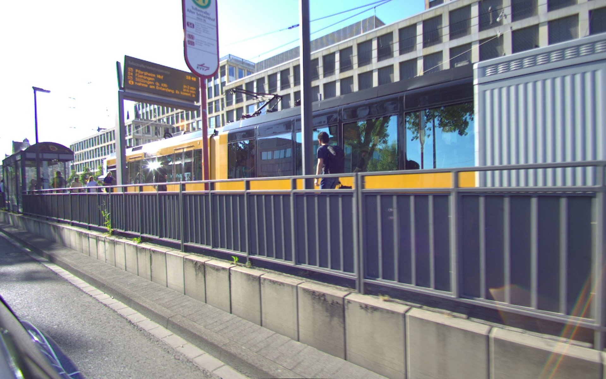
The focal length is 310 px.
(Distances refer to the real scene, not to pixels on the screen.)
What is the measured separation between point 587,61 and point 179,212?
437 cm

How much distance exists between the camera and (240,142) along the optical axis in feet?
35.1

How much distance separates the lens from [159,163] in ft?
40.4

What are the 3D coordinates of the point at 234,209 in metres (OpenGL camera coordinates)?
(-0.73, -0.24, -3.59)

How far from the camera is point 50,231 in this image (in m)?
8.99

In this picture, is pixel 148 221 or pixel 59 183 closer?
pixel 148 221

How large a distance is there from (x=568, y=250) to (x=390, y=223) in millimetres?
1005

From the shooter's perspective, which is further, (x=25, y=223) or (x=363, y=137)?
(x=25, y=223)

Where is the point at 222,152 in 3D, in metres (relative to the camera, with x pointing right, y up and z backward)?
(-2.77, 1.26, -11.48)

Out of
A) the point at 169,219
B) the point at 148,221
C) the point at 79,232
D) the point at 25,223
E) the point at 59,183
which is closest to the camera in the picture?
the point at 169,219

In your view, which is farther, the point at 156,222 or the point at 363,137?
the point at 363,137

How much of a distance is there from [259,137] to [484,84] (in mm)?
8465

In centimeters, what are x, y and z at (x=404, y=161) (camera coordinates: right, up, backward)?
(236, 58, -702)

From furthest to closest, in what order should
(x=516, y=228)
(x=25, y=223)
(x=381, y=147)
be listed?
(x=25, y=223), (x=381, y=147), (x=516, y=228)

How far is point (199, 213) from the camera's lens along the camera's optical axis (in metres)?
4.05

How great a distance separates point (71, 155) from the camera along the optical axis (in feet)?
46.1

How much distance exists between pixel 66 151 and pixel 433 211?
53.5 ft

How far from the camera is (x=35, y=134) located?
37.4 ft

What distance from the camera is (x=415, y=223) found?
2.21m

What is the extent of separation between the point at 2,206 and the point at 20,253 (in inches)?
457

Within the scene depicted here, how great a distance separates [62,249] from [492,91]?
31.0 feet

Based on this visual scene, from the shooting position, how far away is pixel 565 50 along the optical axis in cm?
189

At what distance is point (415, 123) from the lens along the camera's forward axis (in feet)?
30.5
